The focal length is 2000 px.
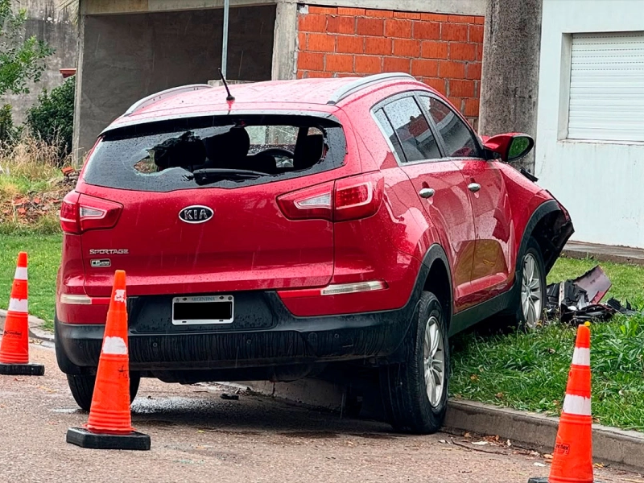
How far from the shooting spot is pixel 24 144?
35038mm

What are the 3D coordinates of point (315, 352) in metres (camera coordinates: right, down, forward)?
(-0.03, 0.56, 10.02)

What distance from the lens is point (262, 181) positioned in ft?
33.1

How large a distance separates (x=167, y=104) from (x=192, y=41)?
2724 centimetres

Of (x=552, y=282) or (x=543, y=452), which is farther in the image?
(x=552, y=282)

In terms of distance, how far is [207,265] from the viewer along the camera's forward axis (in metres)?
10.1

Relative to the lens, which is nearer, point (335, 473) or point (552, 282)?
point (335, 473)

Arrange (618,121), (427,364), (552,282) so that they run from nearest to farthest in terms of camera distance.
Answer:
(427,364)
(552,282)
(618,121)

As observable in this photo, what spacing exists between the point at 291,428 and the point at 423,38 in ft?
55.6

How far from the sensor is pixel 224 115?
10513 mm

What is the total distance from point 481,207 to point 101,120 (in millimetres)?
24379

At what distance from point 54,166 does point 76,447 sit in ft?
84.1

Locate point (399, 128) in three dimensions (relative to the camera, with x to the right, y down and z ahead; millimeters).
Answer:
(438, -638, 11254)

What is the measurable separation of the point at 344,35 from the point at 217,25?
11.4 meters

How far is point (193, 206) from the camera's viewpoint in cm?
1009

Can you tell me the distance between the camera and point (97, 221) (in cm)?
1032

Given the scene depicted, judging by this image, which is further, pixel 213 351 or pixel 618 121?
pixel 618 121

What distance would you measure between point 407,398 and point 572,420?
2.13 m

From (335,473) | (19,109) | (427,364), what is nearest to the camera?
(335,473)

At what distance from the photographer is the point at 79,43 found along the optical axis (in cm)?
3585

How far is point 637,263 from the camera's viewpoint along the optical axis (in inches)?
878

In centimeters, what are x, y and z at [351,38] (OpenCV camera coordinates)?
(40, -275, 2699)

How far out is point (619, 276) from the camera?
19985 millimetres
